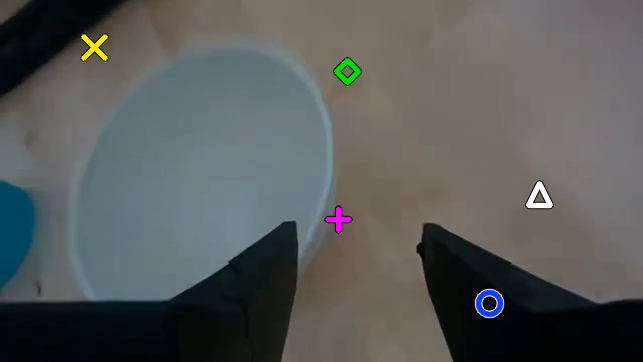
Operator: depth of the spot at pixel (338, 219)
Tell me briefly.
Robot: That's 0.210 m.
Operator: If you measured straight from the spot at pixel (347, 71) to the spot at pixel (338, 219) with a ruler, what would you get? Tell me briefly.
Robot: I'd say 0.112 m.
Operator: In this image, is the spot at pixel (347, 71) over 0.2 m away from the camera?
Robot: yes
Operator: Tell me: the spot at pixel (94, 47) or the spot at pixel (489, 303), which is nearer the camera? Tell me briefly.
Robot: The closer one is the spot at pixel (489, 303).
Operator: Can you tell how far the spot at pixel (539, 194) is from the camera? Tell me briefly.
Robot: Depth: 0.180 m.
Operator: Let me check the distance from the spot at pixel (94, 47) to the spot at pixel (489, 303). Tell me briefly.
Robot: About 0.436 m, straight-line.
